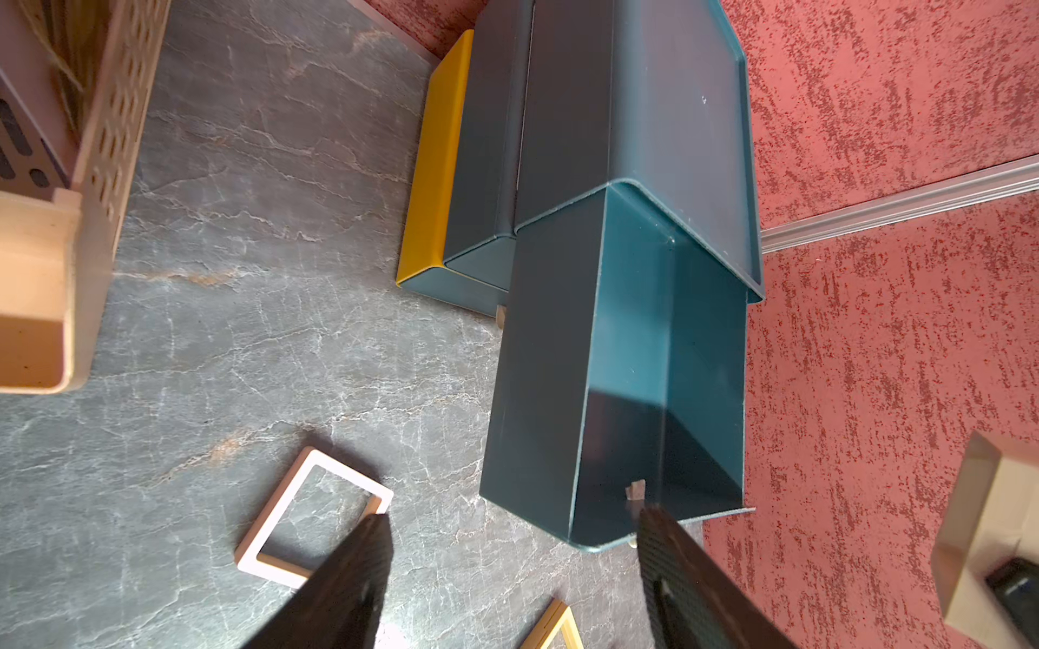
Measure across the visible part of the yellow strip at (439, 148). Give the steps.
True span ≈ 19.8 cm
Endpoints: (419, 272), (458, 39)
Apparent span = sqrt((458 - 419)^2 + (272 - 39)^2) = 236 px
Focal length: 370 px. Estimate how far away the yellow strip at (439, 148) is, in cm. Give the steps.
Depth = focal length * true span / apparent span = 370 * 19.8 / 236 = 31.0 cm
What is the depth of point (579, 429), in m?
0.14
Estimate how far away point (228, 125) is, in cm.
24.7
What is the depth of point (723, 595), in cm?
6.5
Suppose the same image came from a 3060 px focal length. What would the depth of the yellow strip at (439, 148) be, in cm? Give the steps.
Depth = focal length * true span / apparent span = 3060 * 19.8 / 236 = 256.7 cm
